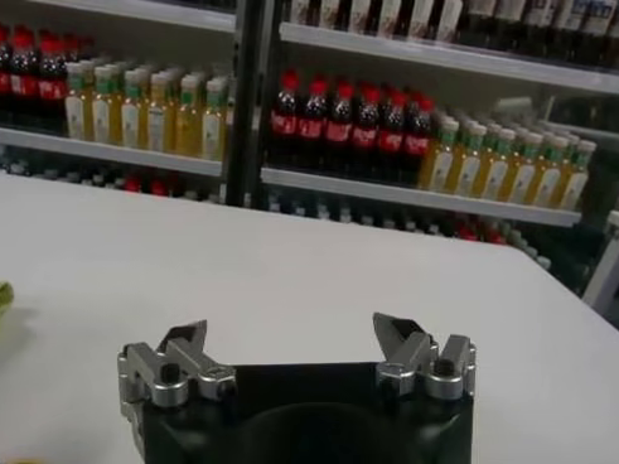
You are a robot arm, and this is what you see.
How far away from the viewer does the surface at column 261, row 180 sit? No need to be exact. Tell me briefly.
Somewhere near 110 centimetres.
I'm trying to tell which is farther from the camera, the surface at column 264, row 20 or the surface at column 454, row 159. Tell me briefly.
The surface at column 454, row 159 is the farther one.
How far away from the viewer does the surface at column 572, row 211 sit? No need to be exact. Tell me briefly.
Its depth is about 118 centimetres.
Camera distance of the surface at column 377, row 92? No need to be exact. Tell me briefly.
108 centimetres from the camera.
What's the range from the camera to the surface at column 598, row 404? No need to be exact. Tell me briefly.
The depth is 37 centimetres.
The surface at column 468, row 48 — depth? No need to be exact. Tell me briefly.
That's 105 centimetres.
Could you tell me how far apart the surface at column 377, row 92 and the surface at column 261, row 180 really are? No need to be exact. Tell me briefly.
About 37 centimetres, straight-line.
